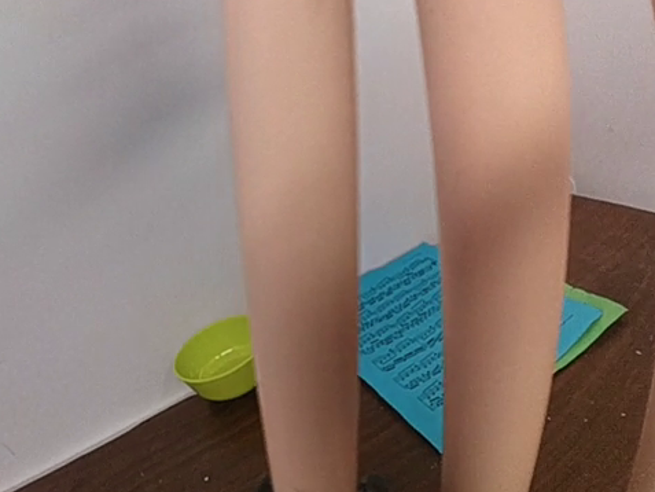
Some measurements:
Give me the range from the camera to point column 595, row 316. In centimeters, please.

38.4 centimeters

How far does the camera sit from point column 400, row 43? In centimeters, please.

56.4 centimeters

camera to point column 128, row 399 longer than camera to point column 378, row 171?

no

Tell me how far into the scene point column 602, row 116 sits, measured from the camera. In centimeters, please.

58.5 centimeters

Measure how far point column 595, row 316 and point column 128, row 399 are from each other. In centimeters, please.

51.7 centimeters

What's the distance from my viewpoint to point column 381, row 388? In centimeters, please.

40.9 centimeters

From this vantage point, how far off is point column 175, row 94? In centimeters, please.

46.0 centimeters

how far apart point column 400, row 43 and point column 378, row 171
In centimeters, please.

17.4 centimeters

